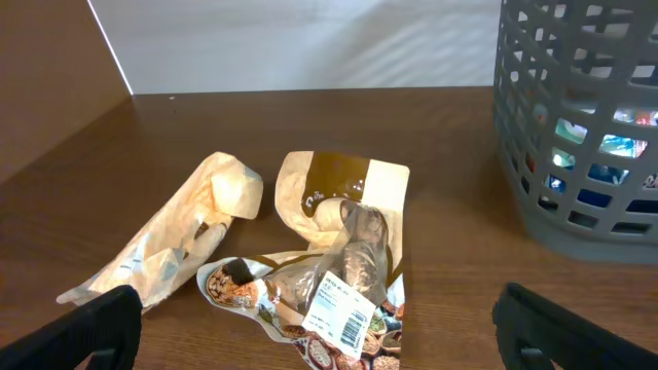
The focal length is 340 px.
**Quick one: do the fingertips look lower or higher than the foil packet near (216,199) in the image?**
Lower

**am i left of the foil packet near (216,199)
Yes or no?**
No

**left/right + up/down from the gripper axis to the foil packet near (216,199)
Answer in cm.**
11.4 cm left, 8.8 cm down

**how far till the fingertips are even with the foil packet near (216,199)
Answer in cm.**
Around 22.3 cm

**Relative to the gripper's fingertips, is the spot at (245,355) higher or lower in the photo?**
Lower

